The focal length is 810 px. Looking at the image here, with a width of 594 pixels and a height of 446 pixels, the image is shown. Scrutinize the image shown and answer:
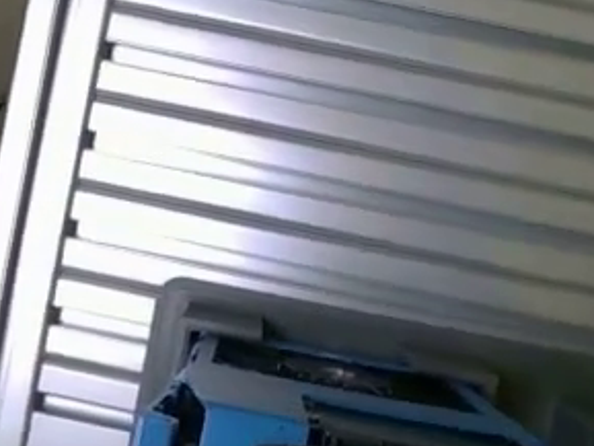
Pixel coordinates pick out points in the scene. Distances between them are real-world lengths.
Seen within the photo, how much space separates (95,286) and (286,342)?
90 mm

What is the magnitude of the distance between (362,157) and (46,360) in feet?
0.56

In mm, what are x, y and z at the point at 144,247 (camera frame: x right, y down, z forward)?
(-68, 11, 359)

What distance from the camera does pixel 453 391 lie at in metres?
0.30

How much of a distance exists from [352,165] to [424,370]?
96 mm

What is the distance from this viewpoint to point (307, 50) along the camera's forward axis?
0.36m

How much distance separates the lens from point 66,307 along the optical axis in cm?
35.7

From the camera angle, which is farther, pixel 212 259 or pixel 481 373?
pixel 212 259

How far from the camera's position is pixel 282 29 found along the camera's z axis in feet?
1.18

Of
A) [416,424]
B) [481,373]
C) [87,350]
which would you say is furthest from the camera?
[87,350]

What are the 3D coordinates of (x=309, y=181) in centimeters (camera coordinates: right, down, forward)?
(0.5, -1.8, 36.0)

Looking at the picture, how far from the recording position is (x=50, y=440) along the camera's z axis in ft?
1.17

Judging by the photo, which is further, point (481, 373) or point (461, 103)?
point (461, 103)

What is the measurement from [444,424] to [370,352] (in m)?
0.11

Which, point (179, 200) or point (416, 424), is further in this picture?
point (179, 200)

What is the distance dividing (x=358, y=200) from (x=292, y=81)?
6.0 cm

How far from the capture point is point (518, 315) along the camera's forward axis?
0.37 m

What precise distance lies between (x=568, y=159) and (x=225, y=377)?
204 millimetres

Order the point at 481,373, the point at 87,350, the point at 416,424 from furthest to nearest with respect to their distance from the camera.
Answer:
the point at 87,350
the point at 481,373
the point at 416,424

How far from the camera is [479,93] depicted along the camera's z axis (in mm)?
363

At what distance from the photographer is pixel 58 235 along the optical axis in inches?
13.99

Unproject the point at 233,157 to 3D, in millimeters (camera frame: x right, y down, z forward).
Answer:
(-29, -29, 358)

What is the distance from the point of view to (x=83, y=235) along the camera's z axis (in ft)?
1.18
